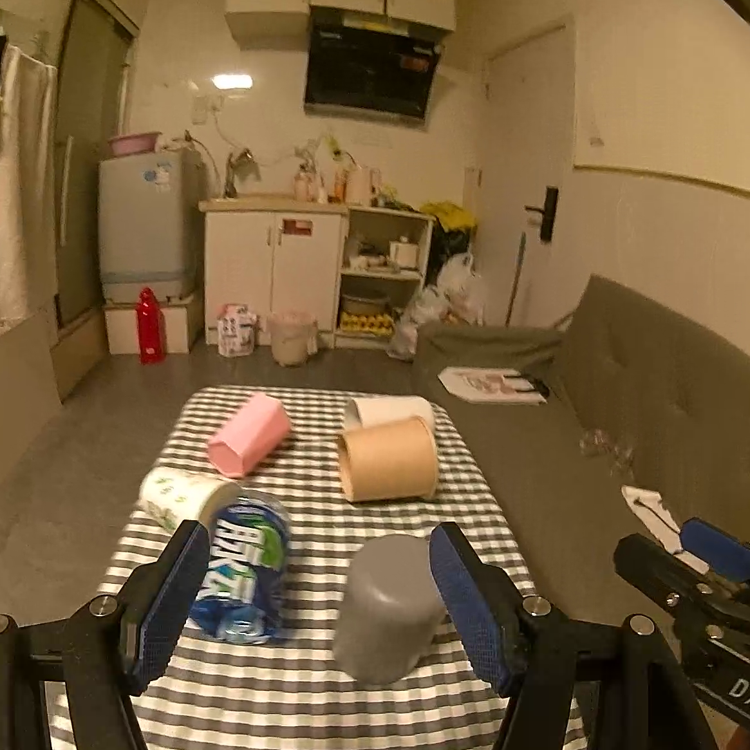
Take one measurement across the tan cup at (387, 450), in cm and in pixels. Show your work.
Real span ≈ 7.6 cm
Endpoints: (385, 424), (391, 499)
Apparent span = √((391 − 385)² + (499 − 424)²) = 75 px
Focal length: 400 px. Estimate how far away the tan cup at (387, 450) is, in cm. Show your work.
Depth = focal length × real span ÷ apparent span = 400 × 7.6 ÷ 75 = 40.5 cm
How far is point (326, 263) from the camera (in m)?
1.947
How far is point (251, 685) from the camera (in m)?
0.235
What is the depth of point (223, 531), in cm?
28.2
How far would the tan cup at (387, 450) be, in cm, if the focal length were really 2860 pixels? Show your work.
Depth = focal length × real span ÷ apparent span = 2860 × 7.6 ÷ 75 = 289.8 cm
